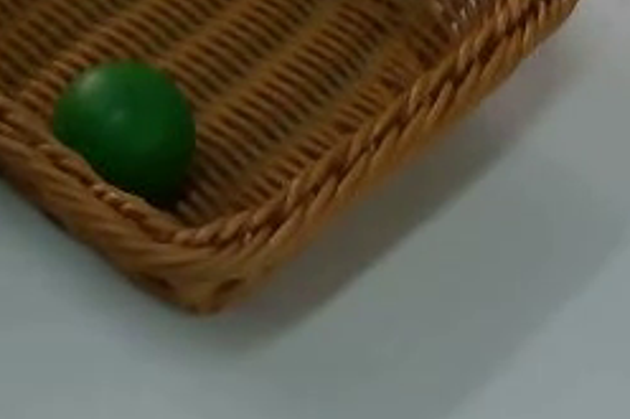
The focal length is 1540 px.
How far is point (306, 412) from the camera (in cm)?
44.4
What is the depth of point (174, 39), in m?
0.537
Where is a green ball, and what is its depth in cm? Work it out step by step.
Position in the image: (123, 113)
Opposite edges: (65, 91), (192, 155)
Size in pixels = sqrt((192 - 65)**2 + (155 - 91)**2) = 142 px
Real size ~ 4.3 cm
Depth = focal length * real size / size in pixels = 1540 * 4.3 / 142 = 46.6 cm
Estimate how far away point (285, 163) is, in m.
0.495
